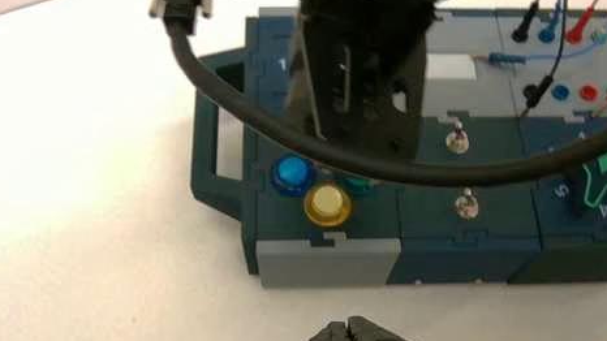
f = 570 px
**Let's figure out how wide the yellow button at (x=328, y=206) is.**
3.1 cm

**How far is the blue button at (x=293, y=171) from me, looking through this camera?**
39.7 cm

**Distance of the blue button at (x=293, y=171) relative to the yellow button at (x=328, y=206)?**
3.6 cm

